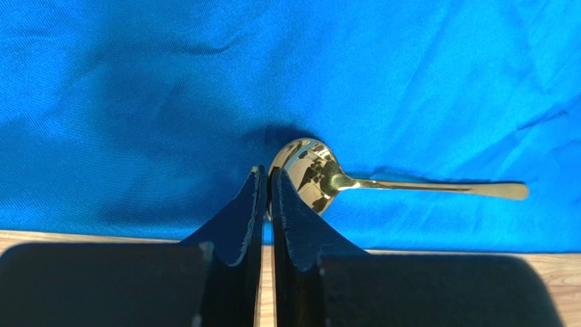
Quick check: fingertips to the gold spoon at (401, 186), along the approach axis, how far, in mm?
Estimated 26 millimetres.

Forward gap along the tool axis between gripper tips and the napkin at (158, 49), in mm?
24 millimetres from the fingertips.

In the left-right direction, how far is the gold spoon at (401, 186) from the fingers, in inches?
Just about 2.9 inches to the right.

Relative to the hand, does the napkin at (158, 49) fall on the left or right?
My answer: left.

